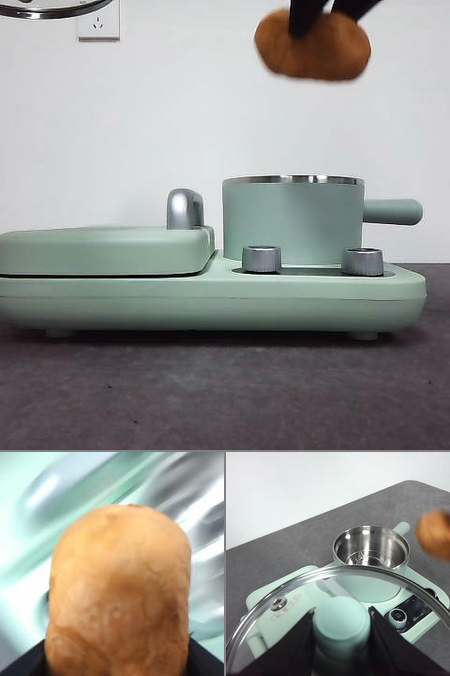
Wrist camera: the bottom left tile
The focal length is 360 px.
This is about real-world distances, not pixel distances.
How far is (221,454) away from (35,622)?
0.671 ft

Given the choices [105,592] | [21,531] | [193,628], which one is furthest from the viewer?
[193,628]

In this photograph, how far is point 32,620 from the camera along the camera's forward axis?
0.298m

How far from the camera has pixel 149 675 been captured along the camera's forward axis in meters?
0.105

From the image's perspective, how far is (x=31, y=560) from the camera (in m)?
0.301

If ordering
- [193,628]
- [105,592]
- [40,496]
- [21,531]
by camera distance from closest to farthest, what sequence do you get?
[105,592] < [40,496] < [21,531] < [193,628]

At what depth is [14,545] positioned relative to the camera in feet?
0.916

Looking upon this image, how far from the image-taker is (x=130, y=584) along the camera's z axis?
4.18 inches

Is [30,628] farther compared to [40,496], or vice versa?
[30,628]

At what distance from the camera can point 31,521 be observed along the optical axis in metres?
0.279

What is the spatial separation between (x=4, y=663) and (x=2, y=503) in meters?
0.152

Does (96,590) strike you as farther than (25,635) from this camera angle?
No

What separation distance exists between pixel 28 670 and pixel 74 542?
0.133 feet

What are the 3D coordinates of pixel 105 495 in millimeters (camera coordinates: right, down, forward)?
(-6, -61, 317)

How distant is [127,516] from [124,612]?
3.1 cm

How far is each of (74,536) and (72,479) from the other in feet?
0.528

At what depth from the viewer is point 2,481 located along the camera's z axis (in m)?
0.289

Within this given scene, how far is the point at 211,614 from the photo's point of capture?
250 mm

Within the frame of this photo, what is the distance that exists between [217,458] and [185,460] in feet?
0.088

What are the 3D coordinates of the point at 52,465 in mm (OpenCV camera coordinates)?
(-43, -72, 261)

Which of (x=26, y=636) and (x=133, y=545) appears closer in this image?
(x=133, y=545)

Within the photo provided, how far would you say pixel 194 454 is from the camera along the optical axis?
28.4 cm

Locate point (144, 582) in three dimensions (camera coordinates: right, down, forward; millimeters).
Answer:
(10, 5, 107)
